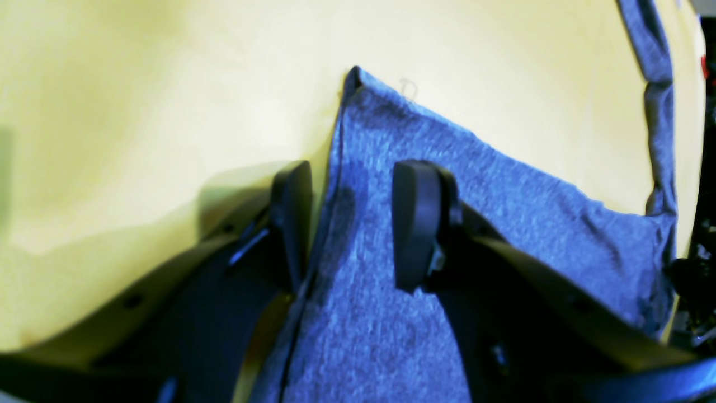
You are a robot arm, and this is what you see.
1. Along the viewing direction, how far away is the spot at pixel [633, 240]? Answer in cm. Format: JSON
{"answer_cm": 36.0}
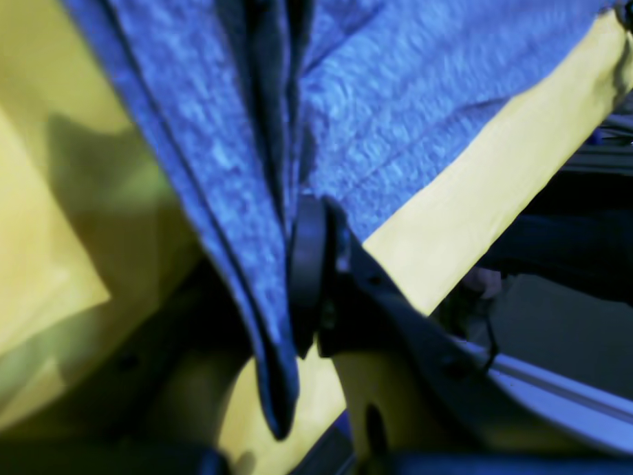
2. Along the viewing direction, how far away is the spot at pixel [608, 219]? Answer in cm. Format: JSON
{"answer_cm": 75.8}
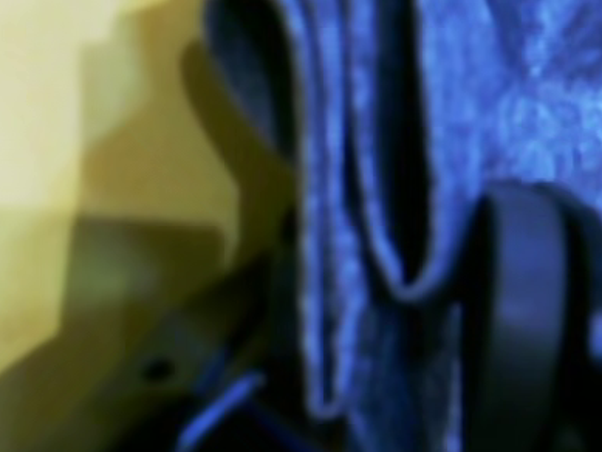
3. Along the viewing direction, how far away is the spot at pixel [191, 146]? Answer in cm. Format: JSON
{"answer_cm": 12.0}
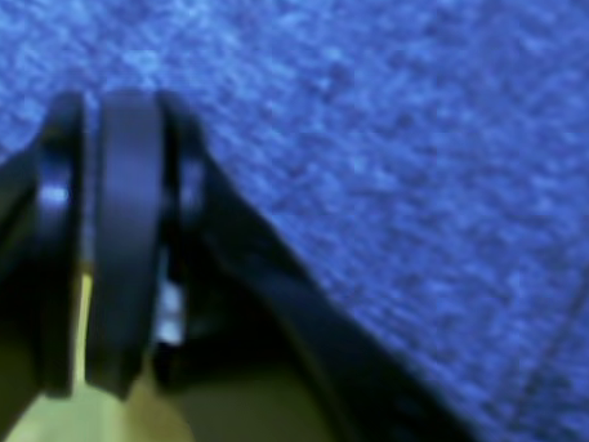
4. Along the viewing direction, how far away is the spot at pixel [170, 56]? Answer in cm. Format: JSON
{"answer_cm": 13.4}
